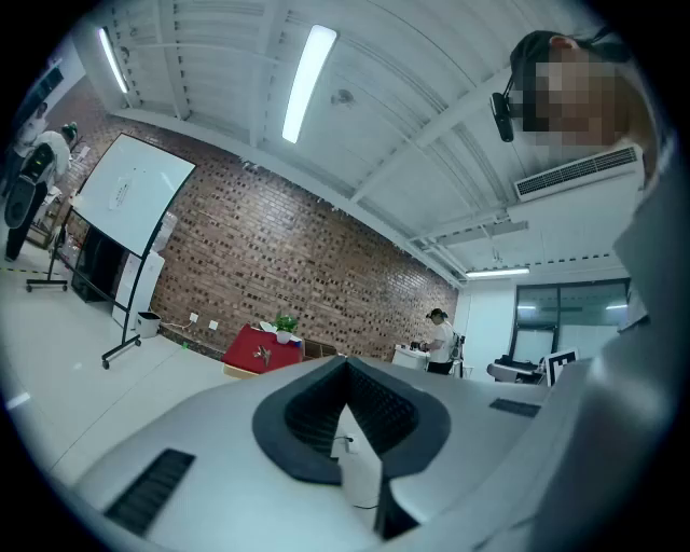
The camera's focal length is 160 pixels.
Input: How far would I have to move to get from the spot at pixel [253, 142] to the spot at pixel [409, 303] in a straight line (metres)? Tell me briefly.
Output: approx 4.40 metres
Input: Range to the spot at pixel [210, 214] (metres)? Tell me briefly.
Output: Somewhere near 1.87 metres.
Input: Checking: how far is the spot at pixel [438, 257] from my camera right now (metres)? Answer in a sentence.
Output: The depth is 4.26 metres.
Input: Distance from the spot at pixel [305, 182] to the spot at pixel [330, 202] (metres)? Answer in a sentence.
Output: The distance is about 0.55 metres.
